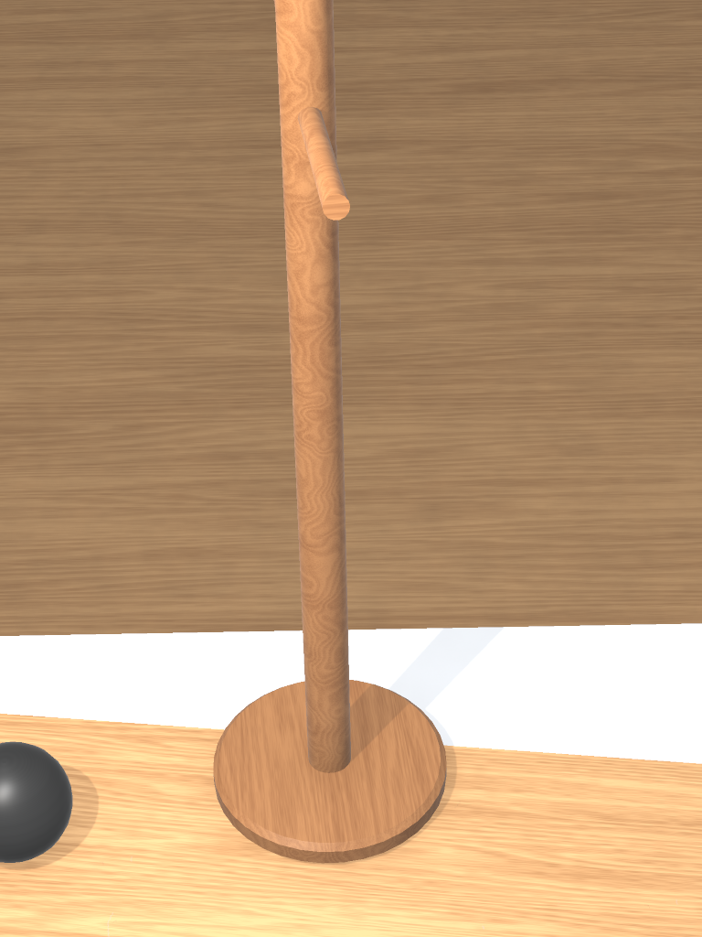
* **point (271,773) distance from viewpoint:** 930 millimeters
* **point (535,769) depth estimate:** 949 millimeters
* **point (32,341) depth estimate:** 2680 millimeters
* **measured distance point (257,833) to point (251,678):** 120 millimeters
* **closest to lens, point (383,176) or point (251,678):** Point (251,678)
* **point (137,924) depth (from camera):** 877 millimeters
